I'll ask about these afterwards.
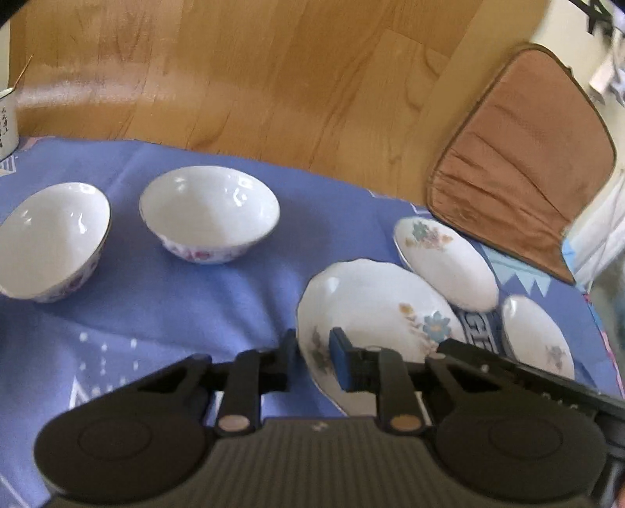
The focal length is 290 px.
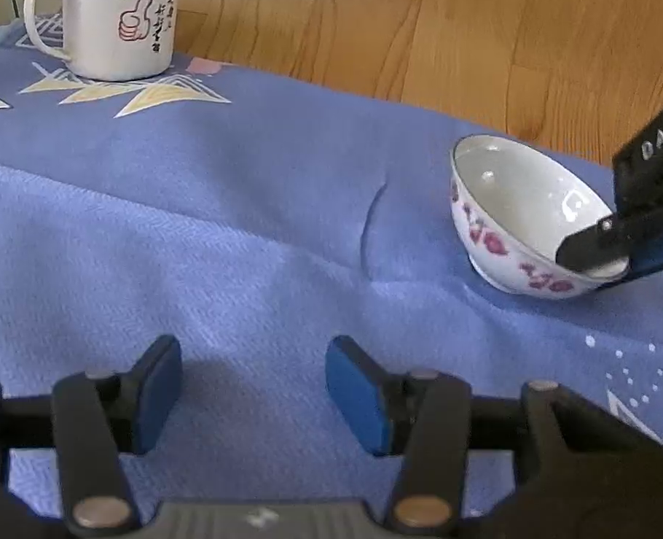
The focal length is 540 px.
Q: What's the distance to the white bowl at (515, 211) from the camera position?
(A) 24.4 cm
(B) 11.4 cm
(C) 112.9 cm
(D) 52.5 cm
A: A
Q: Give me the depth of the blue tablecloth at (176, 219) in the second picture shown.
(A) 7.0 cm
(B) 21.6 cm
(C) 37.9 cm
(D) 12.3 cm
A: B
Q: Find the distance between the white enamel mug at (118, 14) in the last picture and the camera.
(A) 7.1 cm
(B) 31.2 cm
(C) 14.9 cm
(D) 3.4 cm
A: B
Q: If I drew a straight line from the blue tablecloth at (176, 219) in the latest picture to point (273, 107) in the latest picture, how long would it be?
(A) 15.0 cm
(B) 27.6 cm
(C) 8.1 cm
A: A
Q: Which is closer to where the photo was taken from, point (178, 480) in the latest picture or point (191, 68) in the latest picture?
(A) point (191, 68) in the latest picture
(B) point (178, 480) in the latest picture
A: B
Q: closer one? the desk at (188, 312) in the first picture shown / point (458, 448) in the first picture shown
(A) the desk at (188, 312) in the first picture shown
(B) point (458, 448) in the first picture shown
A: B
